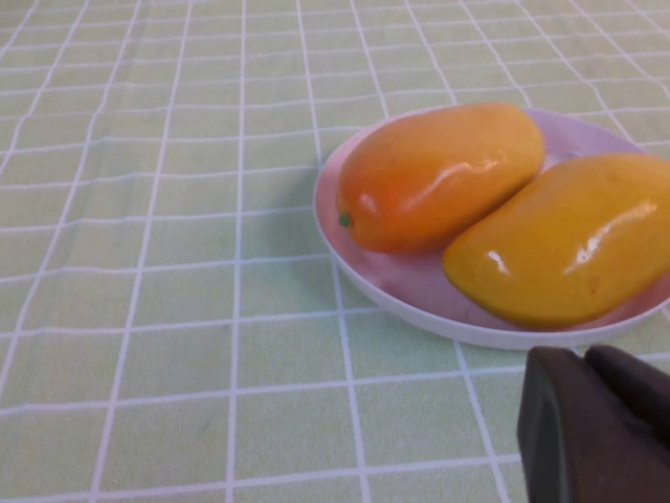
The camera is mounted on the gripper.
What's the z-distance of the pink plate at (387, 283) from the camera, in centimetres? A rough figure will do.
Roughly 30 cm from the viewpoint.
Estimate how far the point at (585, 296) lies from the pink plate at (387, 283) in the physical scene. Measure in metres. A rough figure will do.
About 0.09 m, straight-line.
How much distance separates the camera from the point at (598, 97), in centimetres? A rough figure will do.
43 cm or so.
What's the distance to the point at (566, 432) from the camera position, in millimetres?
Estimated at 81 mm.
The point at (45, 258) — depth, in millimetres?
Approximately 321 mm.
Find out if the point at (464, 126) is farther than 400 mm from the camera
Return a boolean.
False
